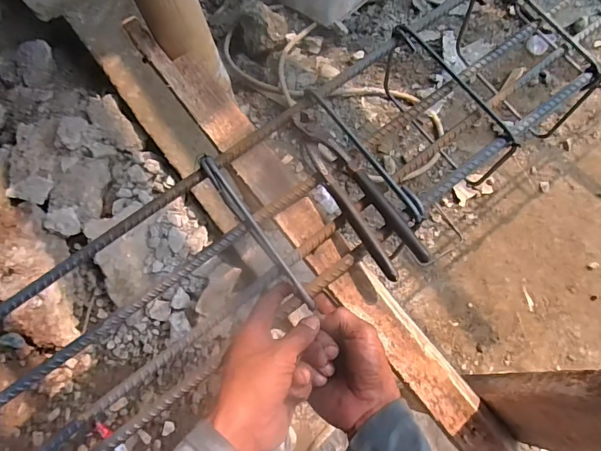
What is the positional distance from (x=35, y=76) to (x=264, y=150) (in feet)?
5.507

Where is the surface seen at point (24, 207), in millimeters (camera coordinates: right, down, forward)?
(-895, -58, 1467)

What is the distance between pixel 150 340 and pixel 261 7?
133.1cm

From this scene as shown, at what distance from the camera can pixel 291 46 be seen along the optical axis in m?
1.770

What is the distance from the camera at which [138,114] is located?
5.003 feet

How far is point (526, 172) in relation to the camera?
140.1 cm

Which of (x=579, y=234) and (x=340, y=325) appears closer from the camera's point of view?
(x=340, y=325)

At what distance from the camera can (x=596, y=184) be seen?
4.496ft

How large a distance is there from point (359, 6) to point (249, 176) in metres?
1.538

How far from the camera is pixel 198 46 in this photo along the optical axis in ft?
1.914

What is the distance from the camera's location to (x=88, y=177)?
5.029ft

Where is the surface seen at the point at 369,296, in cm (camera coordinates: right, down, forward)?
(7.5, 7.7, 45.4)

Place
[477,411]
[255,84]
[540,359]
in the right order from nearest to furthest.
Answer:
[477,411]
[540,359]
[255,84]

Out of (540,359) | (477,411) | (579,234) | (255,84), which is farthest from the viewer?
(255,84)

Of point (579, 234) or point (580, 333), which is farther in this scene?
point (579, 234)

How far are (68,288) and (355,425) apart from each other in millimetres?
1273

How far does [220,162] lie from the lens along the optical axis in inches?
19.78

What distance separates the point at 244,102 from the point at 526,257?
1.128 metres

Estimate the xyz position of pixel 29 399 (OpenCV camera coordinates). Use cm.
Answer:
(-78.7, 51.1, 131.1)

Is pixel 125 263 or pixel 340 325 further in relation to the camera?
pixel 125 263

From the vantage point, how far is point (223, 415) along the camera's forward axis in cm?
34.2

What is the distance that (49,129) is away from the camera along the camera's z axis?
1618mm

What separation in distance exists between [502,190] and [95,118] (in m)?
1.450
